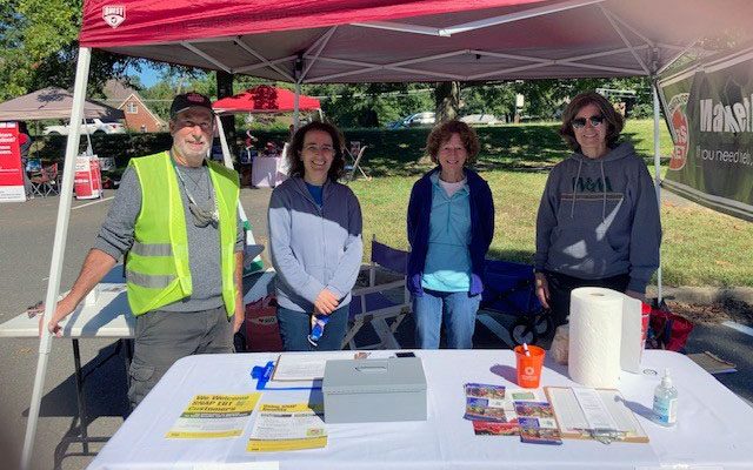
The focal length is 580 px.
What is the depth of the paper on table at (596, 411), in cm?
173.8
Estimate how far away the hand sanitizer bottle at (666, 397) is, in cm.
166.0
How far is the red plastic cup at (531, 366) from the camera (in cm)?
188.7
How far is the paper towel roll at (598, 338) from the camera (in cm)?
187.0
